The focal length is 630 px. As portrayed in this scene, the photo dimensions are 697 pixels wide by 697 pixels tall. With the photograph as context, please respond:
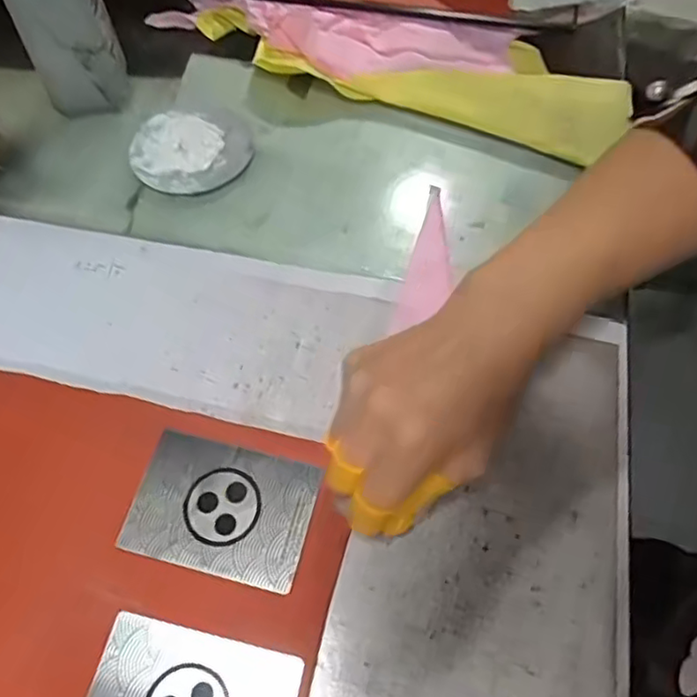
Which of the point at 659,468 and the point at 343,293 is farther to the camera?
the point at 659,468

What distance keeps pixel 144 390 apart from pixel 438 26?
1.139 ft

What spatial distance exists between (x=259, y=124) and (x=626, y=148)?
0.26m

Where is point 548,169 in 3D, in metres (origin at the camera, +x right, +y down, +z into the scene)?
(0.137, -0.123, 0.434)

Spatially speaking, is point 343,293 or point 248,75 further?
point 248,75

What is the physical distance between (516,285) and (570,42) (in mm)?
291

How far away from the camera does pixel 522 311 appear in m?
0.29

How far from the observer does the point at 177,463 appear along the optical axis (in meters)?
0.32

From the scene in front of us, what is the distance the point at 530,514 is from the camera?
0.32m

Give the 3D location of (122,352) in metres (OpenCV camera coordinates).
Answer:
(-0.131, 0.002, 0.364)

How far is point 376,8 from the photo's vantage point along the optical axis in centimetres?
47.9

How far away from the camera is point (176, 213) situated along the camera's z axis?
0.42m

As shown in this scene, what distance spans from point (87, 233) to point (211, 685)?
10.90 inches

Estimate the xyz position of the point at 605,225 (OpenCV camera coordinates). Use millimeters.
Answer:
(119, -57, 294)

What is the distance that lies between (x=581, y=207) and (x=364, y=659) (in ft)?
0.77

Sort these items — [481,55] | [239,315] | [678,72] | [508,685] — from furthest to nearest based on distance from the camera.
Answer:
[678,72] → [481,55] → [239,315] → [508,685]

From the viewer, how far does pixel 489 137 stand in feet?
1.46

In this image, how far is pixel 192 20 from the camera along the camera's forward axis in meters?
0.49

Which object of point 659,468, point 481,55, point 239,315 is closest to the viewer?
point 239,315

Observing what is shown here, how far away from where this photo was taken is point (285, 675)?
278mm

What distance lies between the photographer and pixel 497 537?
31.4cm

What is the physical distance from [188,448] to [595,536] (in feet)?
0.68

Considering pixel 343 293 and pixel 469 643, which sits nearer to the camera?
pixel 469 643
